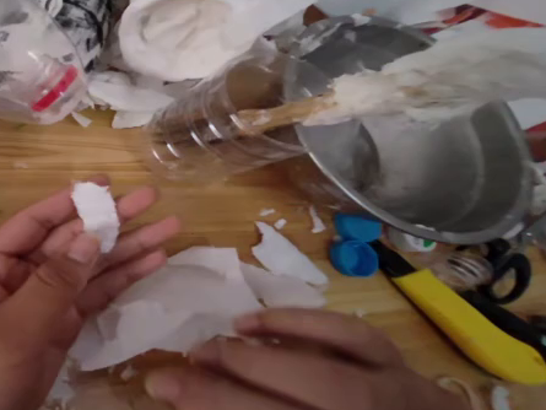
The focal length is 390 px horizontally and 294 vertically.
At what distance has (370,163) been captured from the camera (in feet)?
1.216

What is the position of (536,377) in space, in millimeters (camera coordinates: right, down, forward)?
(151, 145, 385)

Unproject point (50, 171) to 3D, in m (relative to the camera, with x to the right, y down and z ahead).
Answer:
(-0.118, -0.022, 0.196)

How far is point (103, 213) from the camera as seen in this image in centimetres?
16.9

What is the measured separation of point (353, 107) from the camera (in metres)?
0.186

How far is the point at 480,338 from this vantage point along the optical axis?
0.362m

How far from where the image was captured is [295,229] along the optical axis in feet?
0.999

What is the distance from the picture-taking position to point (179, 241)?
24.7cm

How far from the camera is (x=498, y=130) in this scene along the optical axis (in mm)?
361

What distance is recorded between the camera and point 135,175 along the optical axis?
0.767 feet

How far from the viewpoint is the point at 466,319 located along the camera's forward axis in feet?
1.174

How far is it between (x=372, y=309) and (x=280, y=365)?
0.193 m

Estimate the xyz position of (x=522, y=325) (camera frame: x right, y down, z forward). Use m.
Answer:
(0.155, 0.107, 0.403)
